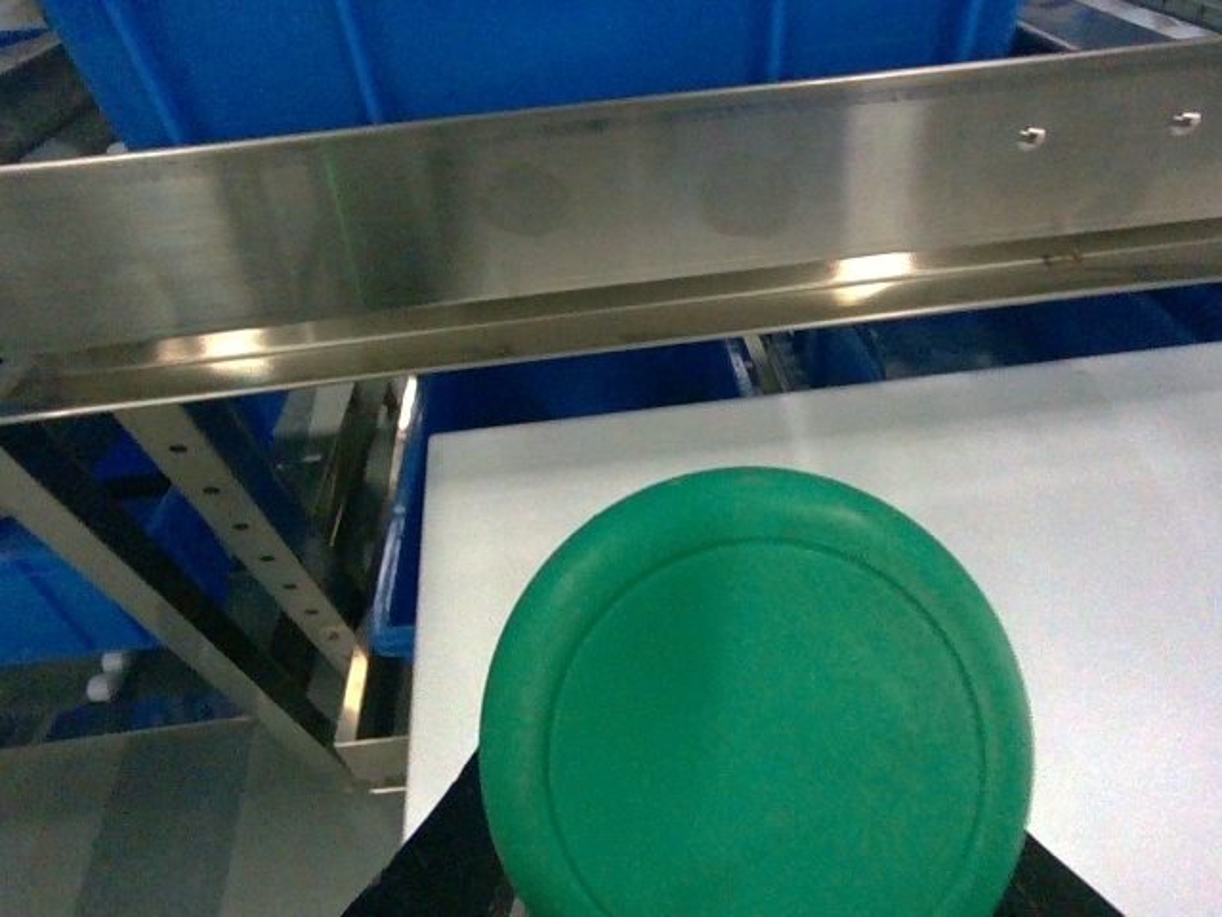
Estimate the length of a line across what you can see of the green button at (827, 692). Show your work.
True size ≈ 4.6 cm
Edges: (484, 692), (1026, 692)
Apparent size = 1026 - 484 = 542 px
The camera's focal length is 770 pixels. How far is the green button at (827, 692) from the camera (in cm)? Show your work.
Depth = focal length · true size / apparent size = 770 · 4.6 / 542 = 6.5 cm
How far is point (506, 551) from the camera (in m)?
0.362
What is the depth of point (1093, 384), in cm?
40.6
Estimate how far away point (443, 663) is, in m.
0.330
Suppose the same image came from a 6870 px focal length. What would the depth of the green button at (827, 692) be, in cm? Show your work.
Depth = focal length · true size / apparent size = 6870 · 4.6 / 542 = 58.3 cm
